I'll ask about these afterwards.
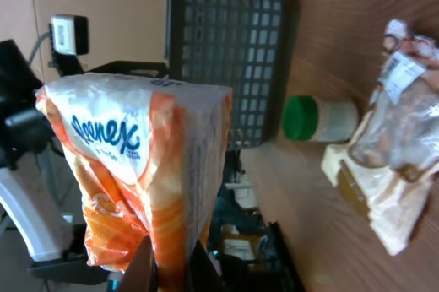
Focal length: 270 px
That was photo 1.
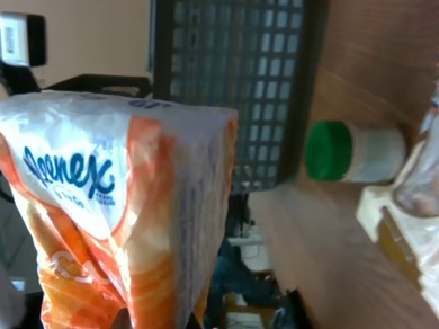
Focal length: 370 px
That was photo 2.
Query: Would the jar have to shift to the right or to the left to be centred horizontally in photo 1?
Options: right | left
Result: left
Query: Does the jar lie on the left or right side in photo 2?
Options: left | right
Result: right
